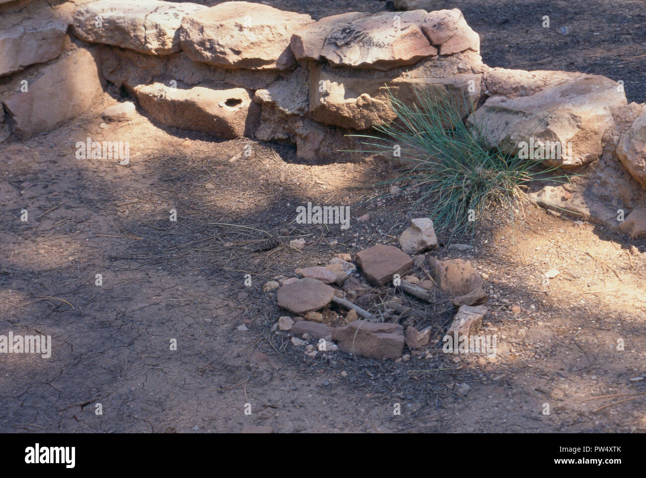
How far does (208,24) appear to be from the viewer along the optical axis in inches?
186

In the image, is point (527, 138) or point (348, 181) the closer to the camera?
point (527, 138)

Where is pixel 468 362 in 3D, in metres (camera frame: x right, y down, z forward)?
(0.71, 0.60, 2.83)

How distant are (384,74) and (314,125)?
72 cm

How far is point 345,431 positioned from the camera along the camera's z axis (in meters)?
2.49

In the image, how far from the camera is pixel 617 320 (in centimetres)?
296

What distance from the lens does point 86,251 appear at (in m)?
3.89

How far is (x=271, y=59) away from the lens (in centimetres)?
468

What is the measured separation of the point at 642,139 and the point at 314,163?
93.1 inches

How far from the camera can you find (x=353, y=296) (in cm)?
336

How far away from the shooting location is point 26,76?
5.04 m

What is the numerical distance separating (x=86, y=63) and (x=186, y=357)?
3533 millimetres

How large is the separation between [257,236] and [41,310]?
1.40 m

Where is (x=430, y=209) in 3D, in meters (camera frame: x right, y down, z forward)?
(0.73, -0.20, 3.97)

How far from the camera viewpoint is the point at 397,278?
3385 millimetres

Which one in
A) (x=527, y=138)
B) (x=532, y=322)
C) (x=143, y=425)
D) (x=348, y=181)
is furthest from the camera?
(x=348, y=181)

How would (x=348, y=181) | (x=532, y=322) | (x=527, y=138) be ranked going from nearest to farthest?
(x=532, y=322) → (x=527, y=138) → (x=348, y=181)

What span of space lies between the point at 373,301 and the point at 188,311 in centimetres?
105

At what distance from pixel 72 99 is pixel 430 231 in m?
3.59

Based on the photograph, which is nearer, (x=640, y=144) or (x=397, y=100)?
(x=640, y=144)

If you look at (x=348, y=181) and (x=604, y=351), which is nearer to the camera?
(x=604, y=351)

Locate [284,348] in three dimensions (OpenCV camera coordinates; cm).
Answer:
(-20, 57, 303)

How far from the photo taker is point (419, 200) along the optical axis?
4008mm
